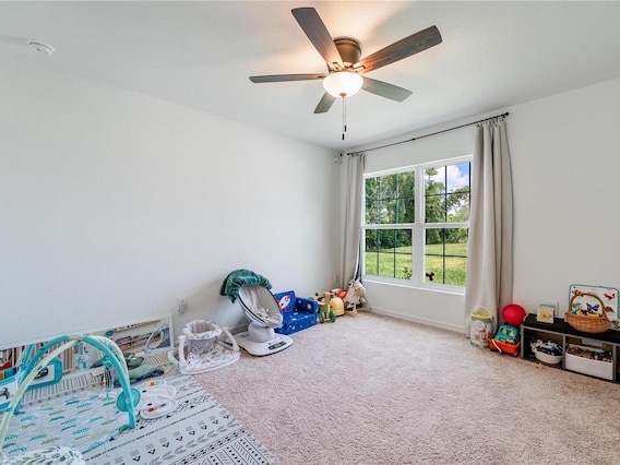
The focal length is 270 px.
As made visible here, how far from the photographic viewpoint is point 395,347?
283 cm

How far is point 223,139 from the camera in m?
3.25

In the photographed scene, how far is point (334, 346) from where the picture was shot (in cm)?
291

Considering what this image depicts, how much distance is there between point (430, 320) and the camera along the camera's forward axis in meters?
3.46

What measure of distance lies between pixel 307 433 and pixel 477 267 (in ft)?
8.10

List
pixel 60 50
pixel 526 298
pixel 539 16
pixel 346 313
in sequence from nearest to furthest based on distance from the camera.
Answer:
pixel 539 16
pixel 60 50
pixel 526 298
pixel 346 313

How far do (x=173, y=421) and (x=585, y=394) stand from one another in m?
2.93

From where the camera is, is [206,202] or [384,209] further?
[384,209]

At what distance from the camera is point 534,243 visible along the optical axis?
2689 mm

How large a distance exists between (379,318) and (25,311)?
359 centimetres

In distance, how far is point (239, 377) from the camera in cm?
234

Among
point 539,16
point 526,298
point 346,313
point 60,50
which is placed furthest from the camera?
point 346,313

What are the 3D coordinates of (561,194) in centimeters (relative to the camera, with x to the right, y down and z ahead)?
(244, -36, 253)

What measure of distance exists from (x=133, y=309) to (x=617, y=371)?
166 inches

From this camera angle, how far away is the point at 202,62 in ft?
7.22

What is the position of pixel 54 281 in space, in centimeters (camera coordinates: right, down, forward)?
(-208, 40, 235)

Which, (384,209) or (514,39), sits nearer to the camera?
(514,39)

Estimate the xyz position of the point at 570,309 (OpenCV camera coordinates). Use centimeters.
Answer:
(241, 71, 241)

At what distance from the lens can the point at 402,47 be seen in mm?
1530

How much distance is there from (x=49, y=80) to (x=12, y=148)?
624mm

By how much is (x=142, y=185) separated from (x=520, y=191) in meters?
3.84

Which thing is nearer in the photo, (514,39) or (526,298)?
(514,39)

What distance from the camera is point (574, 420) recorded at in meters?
1.67
